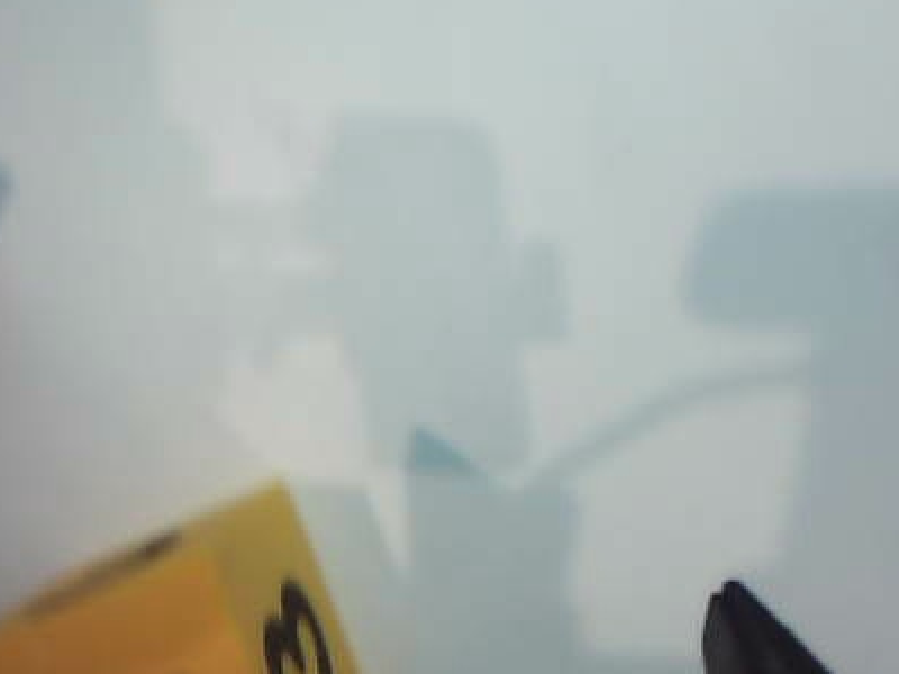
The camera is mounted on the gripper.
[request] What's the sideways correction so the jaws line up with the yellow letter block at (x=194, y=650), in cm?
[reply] 2.6 cm left
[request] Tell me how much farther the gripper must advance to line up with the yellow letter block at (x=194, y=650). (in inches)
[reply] 1.2 in
